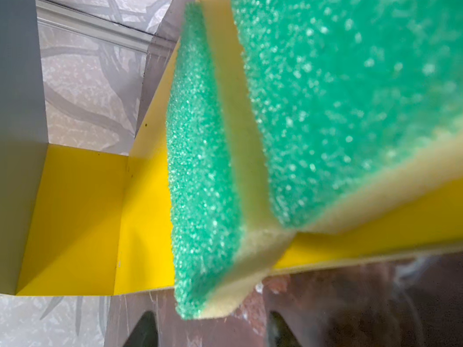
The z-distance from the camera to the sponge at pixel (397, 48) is 4.5 centimetres.
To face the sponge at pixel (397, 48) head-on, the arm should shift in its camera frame up.
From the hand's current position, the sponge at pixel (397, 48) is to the right.
